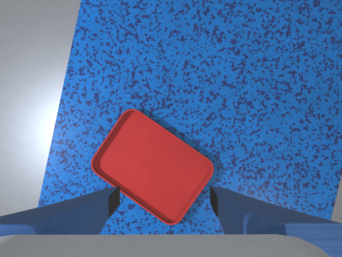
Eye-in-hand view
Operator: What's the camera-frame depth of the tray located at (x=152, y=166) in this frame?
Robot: approximately 345 mm
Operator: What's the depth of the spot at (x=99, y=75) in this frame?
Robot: approximately 352 mm
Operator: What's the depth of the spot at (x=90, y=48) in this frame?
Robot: approximately 352 mm
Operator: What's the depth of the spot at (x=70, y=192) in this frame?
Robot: approximately 356 mm
